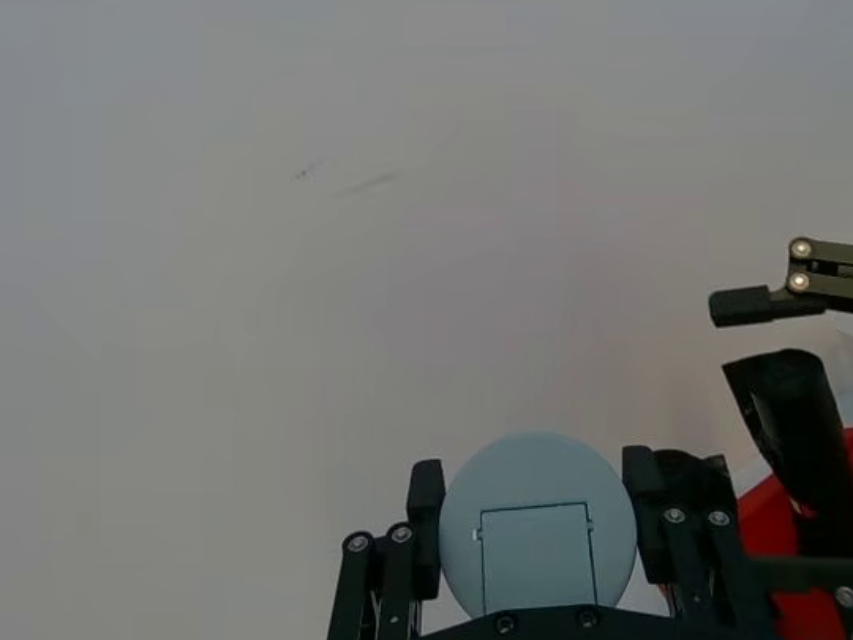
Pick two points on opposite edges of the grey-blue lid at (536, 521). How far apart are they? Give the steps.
Real size ~ 5.1 cm
Opposite edges: (439, 530), (632, 514)
Size in the image = sqrt((632 - 439)**2 + (530 - 514)**2) = 194 px
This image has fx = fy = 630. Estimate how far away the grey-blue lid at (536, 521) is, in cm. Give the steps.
Depth = focal length * real size / size in the image = 630 * 5.1 / 194 = 16.6 cm
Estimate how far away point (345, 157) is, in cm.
37.3
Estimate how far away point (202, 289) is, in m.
0.357
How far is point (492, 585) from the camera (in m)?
0.160
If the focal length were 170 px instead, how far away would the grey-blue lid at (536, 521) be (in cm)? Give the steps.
Depth = focal length * real size / size in the image = 170 * 5.1 / 194 = 4.5 cm
